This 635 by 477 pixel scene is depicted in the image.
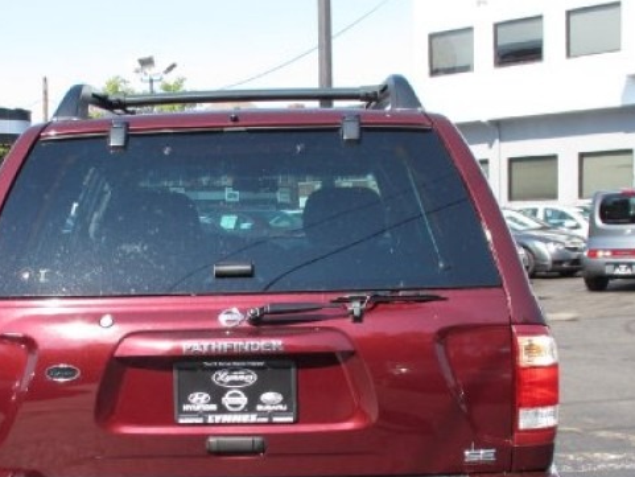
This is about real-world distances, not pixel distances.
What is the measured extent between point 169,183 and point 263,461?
0.95 meters

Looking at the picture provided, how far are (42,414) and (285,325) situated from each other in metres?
0.75

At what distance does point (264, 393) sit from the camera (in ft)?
10.2

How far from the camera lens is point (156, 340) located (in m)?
3.09

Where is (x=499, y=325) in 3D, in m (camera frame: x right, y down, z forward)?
(0.52, 0.25, 3.16)

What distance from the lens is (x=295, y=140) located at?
3.53 metres

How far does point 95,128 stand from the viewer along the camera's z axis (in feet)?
11.5

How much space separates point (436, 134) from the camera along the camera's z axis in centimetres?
355

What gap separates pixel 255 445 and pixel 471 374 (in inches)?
25.6

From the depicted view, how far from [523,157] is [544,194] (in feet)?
3.89

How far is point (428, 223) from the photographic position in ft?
11.1

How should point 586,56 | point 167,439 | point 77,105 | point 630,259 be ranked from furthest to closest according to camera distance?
1. point 586,56
2. point 630,259
3. point 77,105
4. point 167,439

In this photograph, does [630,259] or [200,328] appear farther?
[630,259]

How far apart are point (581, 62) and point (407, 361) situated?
1058 inches

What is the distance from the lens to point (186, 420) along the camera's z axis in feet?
10.2

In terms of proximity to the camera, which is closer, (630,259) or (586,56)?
(630,259)

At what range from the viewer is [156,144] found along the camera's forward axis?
3495mm

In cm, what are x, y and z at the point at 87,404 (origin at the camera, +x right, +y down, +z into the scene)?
(-66, 48, 307)

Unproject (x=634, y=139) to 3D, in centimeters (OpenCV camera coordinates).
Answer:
(785, -242, 2833)

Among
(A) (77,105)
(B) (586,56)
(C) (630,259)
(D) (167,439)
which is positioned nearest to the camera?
(D) (167,439)

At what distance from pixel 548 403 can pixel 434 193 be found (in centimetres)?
73

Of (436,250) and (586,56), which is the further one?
(586,56)

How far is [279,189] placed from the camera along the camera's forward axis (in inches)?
139
